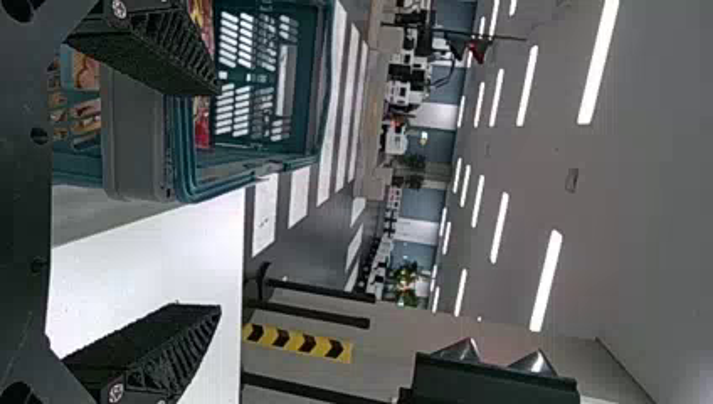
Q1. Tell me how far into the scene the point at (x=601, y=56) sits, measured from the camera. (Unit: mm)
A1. 3534 mm

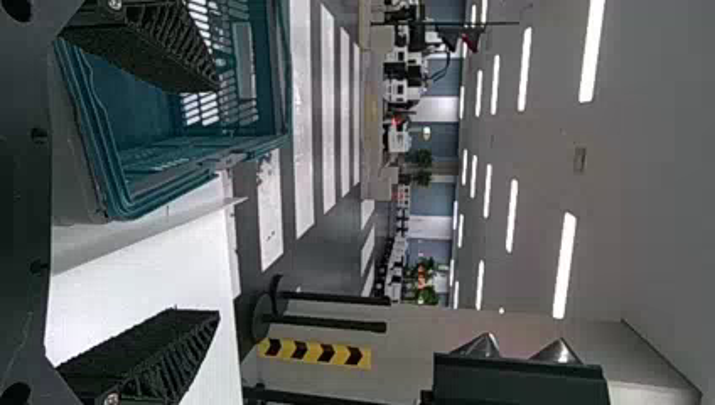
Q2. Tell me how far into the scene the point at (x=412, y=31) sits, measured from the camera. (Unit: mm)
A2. 9101 mm

